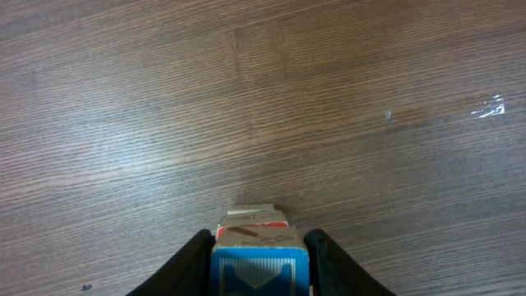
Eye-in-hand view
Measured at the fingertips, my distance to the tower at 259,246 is 1.8 cm.
